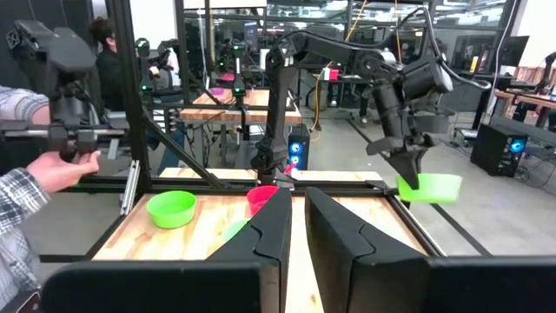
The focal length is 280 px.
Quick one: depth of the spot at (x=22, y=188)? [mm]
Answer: 366 mm
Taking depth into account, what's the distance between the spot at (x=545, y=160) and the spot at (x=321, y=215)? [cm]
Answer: 357.1 cm
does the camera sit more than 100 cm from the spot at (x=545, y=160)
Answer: Yes
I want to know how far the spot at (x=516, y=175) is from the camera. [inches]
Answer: 106.9 in
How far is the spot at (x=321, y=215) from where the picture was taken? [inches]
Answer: 3.2 in
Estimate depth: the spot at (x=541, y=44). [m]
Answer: 2.917 m
